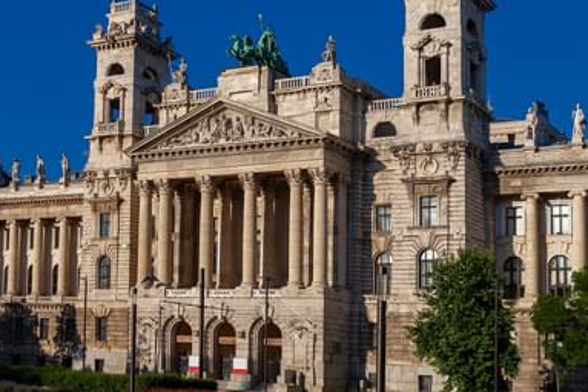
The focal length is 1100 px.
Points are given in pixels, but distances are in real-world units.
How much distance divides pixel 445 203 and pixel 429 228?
216cm

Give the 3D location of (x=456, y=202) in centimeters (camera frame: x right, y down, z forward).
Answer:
(1142, 43, 7698)

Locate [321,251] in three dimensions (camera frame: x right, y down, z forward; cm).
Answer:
(198, 394, 7866)

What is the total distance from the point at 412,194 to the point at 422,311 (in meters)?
13.1

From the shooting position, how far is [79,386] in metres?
69.8

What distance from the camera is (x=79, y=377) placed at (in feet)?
232

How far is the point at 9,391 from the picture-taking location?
224 feet

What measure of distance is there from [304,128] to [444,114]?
1005 centimetres

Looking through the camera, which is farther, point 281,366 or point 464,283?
point 281,366

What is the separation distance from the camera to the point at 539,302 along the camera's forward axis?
66.0 metres

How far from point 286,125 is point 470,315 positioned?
2230 centimetres

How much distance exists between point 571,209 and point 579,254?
332cm

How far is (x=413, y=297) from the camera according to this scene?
77964 millimetres

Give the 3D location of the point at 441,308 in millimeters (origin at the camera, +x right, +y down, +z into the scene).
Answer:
(8868, 6751, 66040)

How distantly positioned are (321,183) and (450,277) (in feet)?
52.2

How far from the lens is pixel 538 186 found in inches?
3081

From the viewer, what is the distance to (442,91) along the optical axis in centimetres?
7830

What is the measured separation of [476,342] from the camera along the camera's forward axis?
64.3m

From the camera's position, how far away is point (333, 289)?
78.7 metres

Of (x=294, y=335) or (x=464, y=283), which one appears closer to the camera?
(x=464, y=283)
